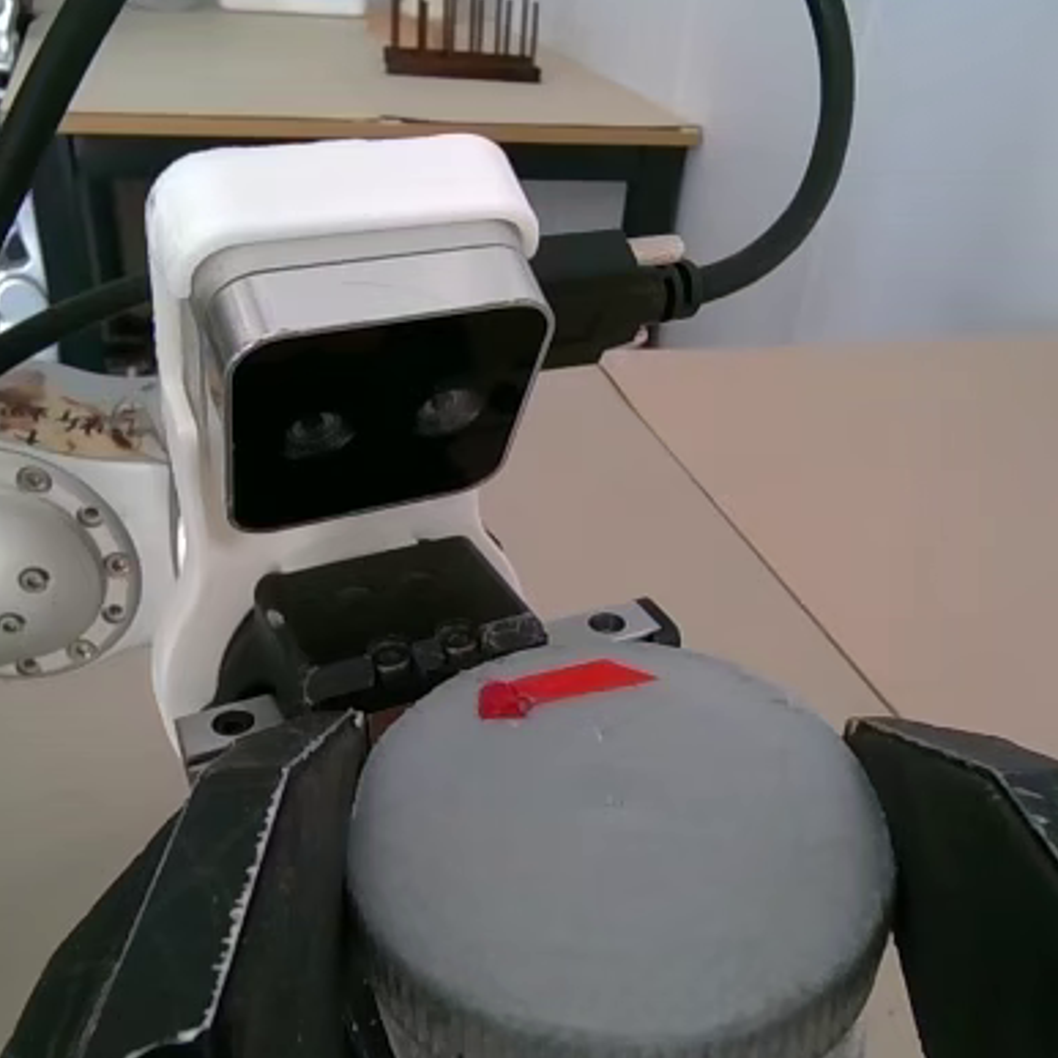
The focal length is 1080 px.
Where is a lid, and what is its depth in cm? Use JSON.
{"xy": [616, 843], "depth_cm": 9.1}
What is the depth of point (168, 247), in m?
0.126
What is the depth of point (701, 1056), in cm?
7.8
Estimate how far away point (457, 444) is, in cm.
15.4
